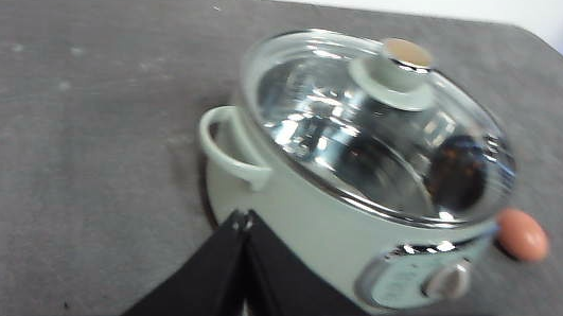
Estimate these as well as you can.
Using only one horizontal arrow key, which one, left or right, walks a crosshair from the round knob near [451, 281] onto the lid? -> Left.
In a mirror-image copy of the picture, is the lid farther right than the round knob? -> Yes.
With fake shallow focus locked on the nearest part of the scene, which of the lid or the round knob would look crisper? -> The round knob.
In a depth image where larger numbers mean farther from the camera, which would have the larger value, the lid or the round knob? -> The lid.
